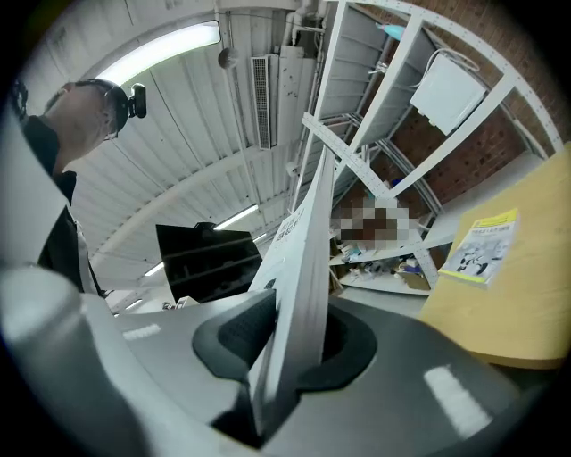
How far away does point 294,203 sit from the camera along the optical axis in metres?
2.404

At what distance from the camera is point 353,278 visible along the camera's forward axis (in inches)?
78.68

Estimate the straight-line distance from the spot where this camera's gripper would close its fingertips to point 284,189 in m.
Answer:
4.020

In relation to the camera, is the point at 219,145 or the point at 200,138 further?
the point at 219,145

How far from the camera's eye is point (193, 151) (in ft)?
4.762

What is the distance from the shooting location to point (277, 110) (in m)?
1.376

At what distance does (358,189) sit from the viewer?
1702 millimetres

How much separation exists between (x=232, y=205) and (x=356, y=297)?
312.7 centimetres

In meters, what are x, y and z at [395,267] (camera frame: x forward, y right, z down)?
(1.270, 1.211, 0.497)

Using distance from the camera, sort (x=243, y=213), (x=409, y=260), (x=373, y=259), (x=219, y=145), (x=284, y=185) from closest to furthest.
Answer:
(x=409, y=260) → (x=373, y=259) → (x=219, y=145) → (x=243, y=213) → (x=284, y=185)

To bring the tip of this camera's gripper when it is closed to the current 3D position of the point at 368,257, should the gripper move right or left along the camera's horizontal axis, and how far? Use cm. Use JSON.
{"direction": "right", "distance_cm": 83.1}

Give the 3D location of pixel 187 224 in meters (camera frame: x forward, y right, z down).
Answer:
(2.556, -2.253, 0.010)

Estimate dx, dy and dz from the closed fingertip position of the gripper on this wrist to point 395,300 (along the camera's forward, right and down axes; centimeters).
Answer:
(100.4, 114.4, 76.9)

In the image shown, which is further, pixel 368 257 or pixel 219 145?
pixel 219 145

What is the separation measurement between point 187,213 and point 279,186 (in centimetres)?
237.5

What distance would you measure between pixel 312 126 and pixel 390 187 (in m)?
0.888

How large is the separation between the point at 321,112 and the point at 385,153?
797 millimetres

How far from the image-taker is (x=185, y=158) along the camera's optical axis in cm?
145.6

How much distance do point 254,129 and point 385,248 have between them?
2.283 meters

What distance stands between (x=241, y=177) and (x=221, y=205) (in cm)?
84.9

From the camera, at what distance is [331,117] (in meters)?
1.025

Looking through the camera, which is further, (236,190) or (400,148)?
(236,190)

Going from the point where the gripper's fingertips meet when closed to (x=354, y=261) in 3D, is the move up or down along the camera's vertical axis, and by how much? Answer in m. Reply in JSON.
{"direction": "down", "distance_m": 0.394}

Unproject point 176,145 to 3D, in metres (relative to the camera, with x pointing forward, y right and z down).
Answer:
(1.235, -1.413, -0.972)

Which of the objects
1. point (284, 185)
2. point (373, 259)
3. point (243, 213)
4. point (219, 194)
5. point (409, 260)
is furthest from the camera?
point (284, 185)

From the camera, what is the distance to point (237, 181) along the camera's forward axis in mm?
2528

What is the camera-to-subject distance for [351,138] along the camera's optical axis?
133.5 centimetres
